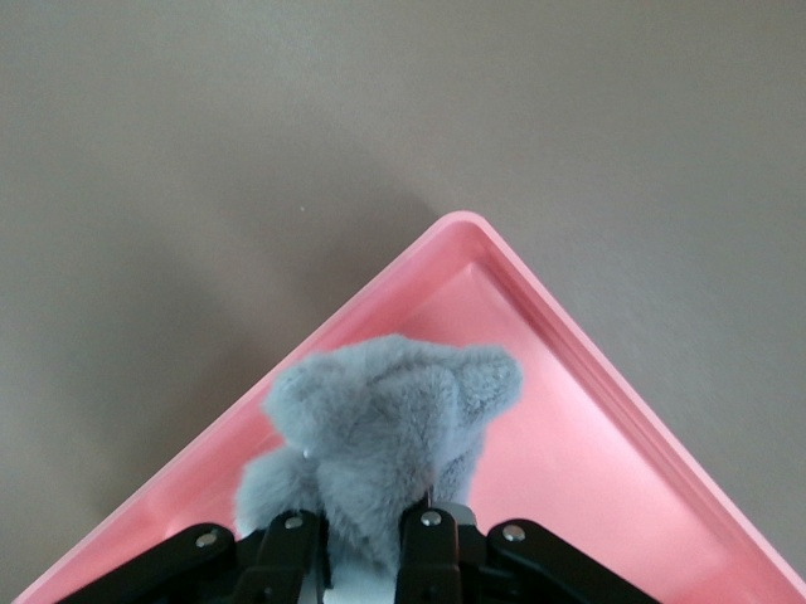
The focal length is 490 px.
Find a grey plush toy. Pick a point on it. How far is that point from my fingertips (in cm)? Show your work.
Where the fingertips would meet: pixel (373, 481), depth ≈ 16.4 cm
Grey plush toy: pixel (382, 418), depth ≈ 13.6 cm
Ahead = object depth − fingertip depth = 13.6 − 16.4 = -2.8 cm
Right of the fingertips ≈ 0.4 cm
Down from the fingertips ≈ -2.8 cm
Distance = √(ahead² + right² + down²) = √((-2.8)² + 0.4² + (-2.8)²) = 4.0 cm
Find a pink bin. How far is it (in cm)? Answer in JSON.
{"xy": [581, 459], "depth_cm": 28.2}
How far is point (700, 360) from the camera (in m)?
0.269
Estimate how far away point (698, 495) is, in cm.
25.5
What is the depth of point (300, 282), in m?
0.321
